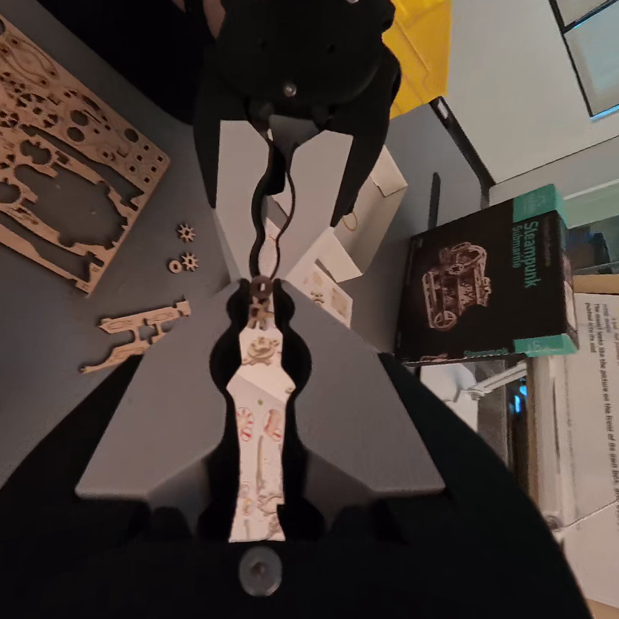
Taking the point at (84, 383) as the reference, the point at (405, 245) is farther away by 33.0 cm.
Checking the point at (50, 402) against the point at (116, 13), the one with less depth is the point at (50, 402).
When the point at (594, 233) and the point at (558, 428) are compared by distance to the camera, the closer is the point at (558, 428).
The depth of the point at (373, 199) is 49.7 cm.
